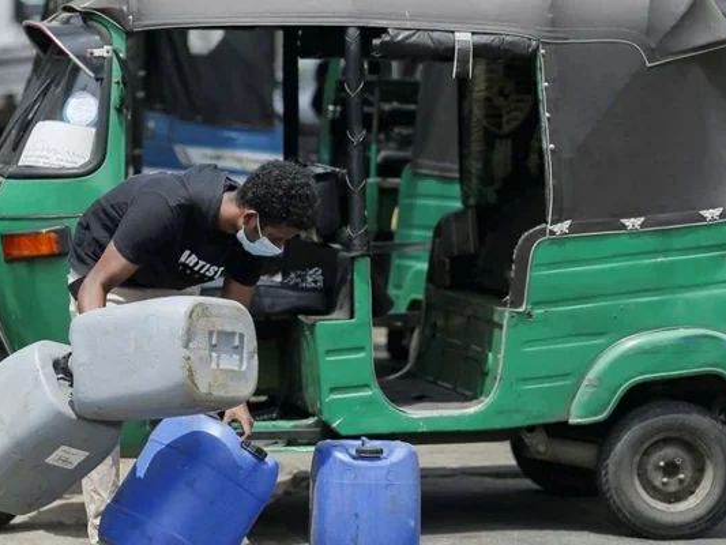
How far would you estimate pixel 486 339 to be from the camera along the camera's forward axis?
13886 mm

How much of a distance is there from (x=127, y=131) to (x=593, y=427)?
7.63ft

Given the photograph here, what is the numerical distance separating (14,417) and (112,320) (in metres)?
0.62

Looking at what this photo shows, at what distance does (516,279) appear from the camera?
13176 millimetres

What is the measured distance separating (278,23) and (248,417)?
185cm

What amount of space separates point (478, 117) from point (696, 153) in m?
2.09

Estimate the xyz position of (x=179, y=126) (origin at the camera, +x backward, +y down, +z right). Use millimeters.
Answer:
(-28803, -1283, -1612)

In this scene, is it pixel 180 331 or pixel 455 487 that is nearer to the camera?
pixel 180 331

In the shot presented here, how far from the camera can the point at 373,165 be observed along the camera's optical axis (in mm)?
21720

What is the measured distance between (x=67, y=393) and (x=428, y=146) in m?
10.1

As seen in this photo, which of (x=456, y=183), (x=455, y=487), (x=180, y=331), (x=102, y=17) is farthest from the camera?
(x=456, y=183)

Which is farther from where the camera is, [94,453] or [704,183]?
[704,183]

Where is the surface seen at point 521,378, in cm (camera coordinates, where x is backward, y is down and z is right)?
(-1322, 42, 64)

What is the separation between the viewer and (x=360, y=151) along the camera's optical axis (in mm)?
12961

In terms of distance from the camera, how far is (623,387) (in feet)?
43.6

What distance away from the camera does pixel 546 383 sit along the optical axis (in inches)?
522

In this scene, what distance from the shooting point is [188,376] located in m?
9.86

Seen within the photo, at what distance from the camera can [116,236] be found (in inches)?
437

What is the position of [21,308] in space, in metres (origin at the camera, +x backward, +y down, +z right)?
(-13.21, 0.15, -1.37)

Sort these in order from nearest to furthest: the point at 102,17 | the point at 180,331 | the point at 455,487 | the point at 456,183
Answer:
the point at 180,331
the point at 102,17
the point at 455,487
the point at 456,183

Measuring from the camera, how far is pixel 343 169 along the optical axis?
13648 mm

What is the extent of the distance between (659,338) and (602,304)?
0.27 m

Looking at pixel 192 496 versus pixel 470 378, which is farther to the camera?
pixel 470 378
